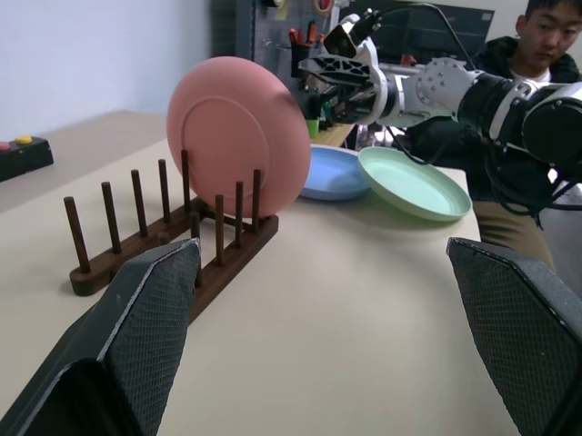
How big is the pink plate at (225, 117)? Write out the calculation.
Physical size ≈ 18.0 cm
Opposite edges: (193, 69), (284, 206)
Size in pixels = √((284 − 193)² + (206 − 69)²) = 164 px
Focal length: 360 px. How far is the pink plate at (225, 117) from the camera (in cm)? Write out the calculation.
Depth = focal length × physical size / size in pixels = 360 × 18.0 / 164 = 39.5 cm
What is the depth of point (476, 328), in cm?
8.6
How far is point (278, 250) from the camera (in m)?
0.43
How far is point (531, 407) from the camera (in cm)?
6.7
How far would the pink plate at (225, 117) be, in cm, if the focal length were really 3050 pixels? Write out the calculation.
Depth = focal length × physical size / size in pixels = 3050 × 18.0 / 164 = 334.8 cm
